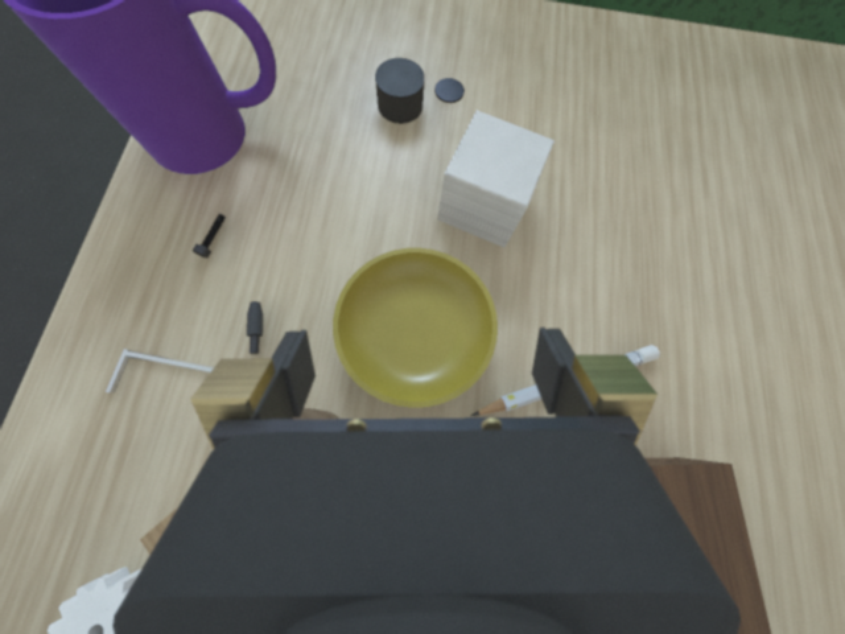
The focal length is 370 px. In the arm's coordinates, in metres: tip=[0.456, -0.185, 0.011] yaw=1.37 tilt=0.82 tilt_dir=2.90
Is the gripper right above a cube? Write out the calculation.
Cube: at (493, 177)
Where the gripper would land, going straight down: (417, 376)
Gap right in the image: about 0.039 m
Gap up in the image: about 0.102 m
Image right, in the arm's axes = (cos(yaw), sin(yaw)) = (cos(1.37), sin(1.37)) = (0.199, 0.980)
Image up, in the arm's axes = (-sin(yaw), cos(yaw)) = (-0.980, 0.199)
Move = gap right * image right + gap up * image up = 0.039 * (0.199, 0.980) + 0.102 * (-0.980, 0.199) = (-0.092, 0.059) m
Target = tip + move = (0.456, -0.185) + (-0.092, 0.059) = (0.364, -0.126) m
Length of the move = sqrt((-0.092)^2 + 0.059^2) = 0.109 m
Lined up (within 0.02 m)? 0.109 >= 0.02, so no
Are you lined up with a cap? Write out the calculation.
Cap: at (400, 90)
Where the gripper would land, going straight down: (417, 376)
Gap right in the image: about -0.011 m
Gap up in the image: about 0.186 m
Image right, in the arm's axes = (cos(yaw), sin(yaw)) = (cos(1.37), sin(1.37)) = (0.199, 0.980)
Image up, in the arm's axes = (-sin(yaw), cos(yaw)) = (-0.980, 0.199)
Move = gap right * image right + gap up * image up = -0.011 * (0.199, 0.980) + 0.186 * (-0.980, 0.199) = (-0.184, 0.026) m
Target = tip + move = (0.456, -0.185) + (-0.184, 0.026) = (0.272, -0.159) m
Length of the move = sqrt((-0.184)^2 + 0.026^2) = 0.186 m
Lined up (within 0.02 m)? 0.186 >= 0.02, so no
